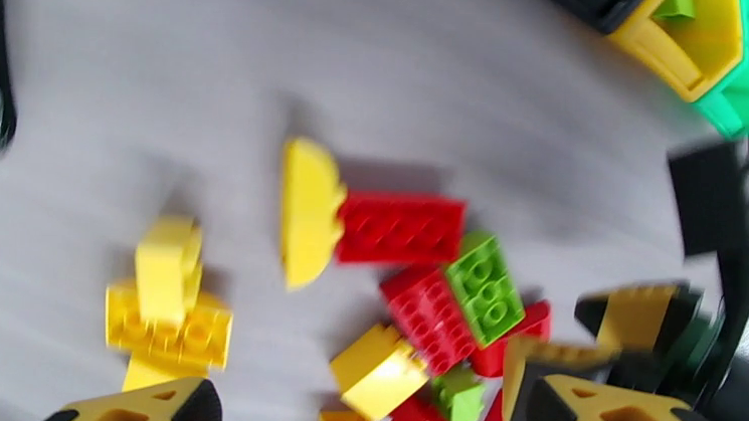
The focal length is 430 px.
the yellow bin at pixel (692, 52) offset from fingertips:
right by 26.4 cm, then up by 8.5 cm, then forward by 20.6 cm
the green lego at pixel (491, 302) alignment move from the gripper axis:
right by 7.3 cm, then down by 7.0 cm
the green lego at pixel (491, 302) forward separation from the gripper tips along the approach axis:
11.9 cm
